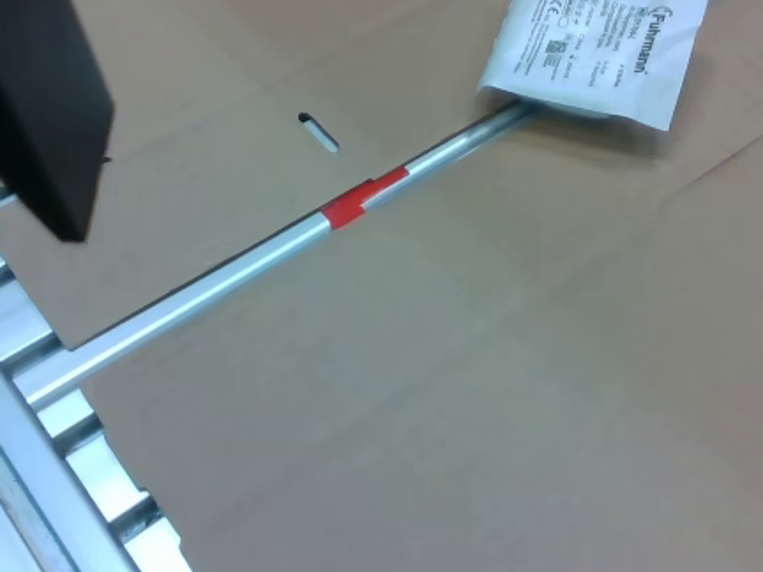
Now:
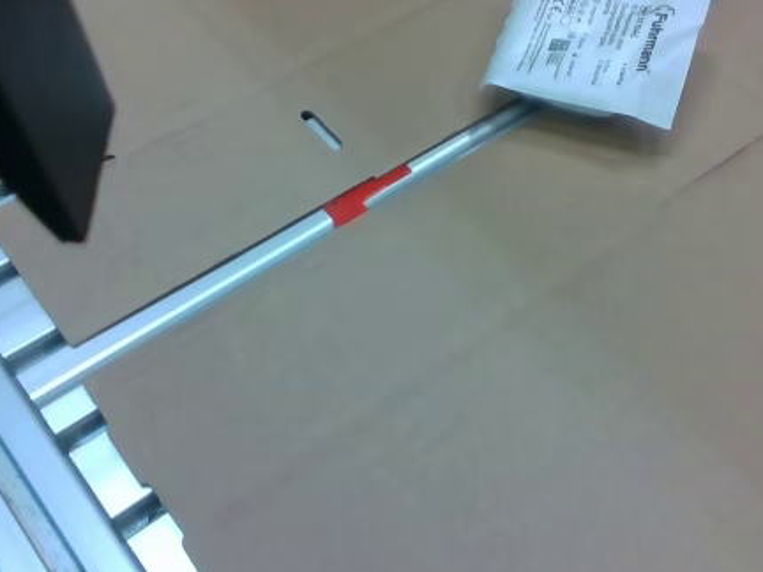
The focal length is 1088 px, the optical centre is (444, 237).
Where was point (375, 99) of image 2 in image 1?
[372, 101]
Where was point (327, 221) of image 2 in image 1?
[324, 224]
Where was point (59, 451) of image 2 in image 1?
[56, 454]
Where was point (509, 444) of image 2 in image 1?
[507, 446]
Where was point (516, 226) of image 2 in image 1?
[514, 228]
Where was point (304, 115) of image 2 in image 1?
[301, 117]
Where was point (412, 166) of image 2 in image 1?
[409, 168]
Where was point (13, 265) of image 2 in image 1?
[9, 268]
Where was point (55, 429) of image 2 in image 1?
[52, 433]
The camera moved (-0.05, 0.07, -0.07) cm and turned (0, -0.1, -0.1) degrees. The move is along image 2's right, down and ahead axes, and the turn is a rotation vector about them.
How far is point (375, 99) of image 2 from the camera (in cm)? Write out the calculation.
Match in image 1: (372, 101)
Lens distortion: small
Without the rotation = (372, 101) rotated by (0, 0.1, 0.1) degrees = (374, 101)
Parallax in y = 101 - 99 = 2 px, too small to triangulate
Depth by eye ≈ 48.3 cm
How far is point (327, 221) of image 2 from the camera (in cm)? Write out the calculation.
Match in image 1: (324, 224)
Lens distortion: small
Without the rotation = (324, 224) rotated by (0, 0.1, 0.1) degrees = (326, 224)
Parallax in y = 224 - 221 = 3 px, too small to triangulate
Depth by eye ≈ 44.2 cm
